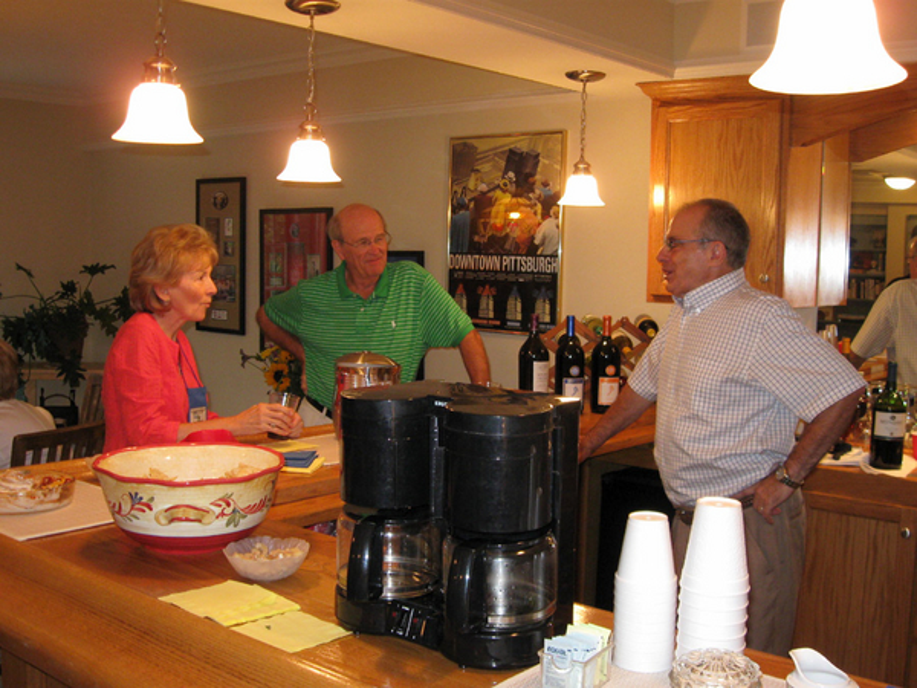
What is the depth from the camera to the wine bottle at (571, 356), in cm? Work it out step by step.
Edges: (571, 315), (568, 396)
True span across the line of sight ~ 34.3 cm
Span in the image = sqrt((571 - 568)**2 + (396 - 315)**2) = 81 px
Focal length ~ 870 px
Distance = focal length * true span / span in the image = 870 * 34.3 / 81 = 368.4 cm
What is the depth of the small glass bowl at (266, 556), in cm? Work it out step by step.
Edges: (222, 551), (309, 551)
True span across the line of sight ~ 15.7 cm
Span in the image = 309 - 222 = 87 px
Distance = focal length * true span / span in the image = 870 * 15.7 / 87 = 157.0 cm
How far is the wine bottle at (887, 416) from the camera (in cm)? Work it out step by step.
Edges: (892, 362), (886, 469)
True span across the line of sight ~ 37.3 cm
Span in the image = sqrt((892 - 886)**2 + (469 - 362)**2) = 107 px
Distance = focal length * true span / span in the image = 870 * 37.3 / 107 = 303.3 cm
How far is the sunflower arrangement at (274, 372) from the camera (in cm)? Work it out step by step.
Edges: (241, 349), (298, 395)
True span across the line of sight ~ 31.3 cm
Span in the image = sqrt((298 - 241)**2 + (395 - 349)**2) = 73 px
Distance = focal length * true span / span in the image = 870 * 31.3 / 73 = 373.0 cm
